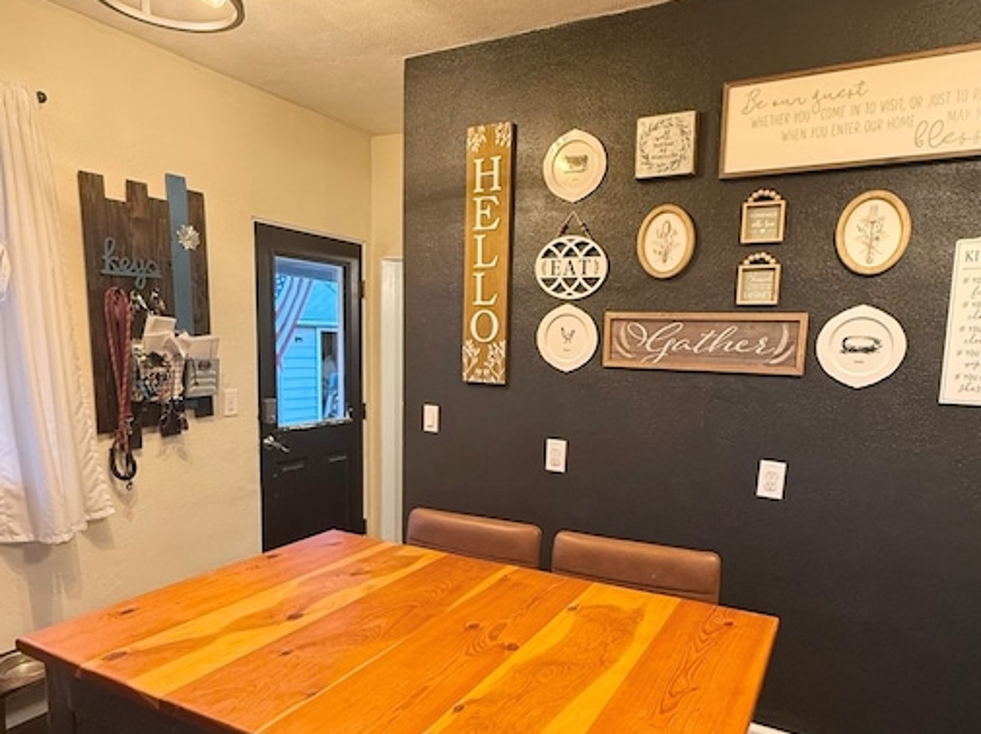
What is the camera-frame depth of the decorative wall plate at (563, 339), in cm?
260.7
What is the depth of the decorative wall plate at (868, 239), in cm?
208.2
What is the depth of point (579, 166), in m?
2.514
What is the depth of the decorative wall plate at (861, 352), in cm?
213.7
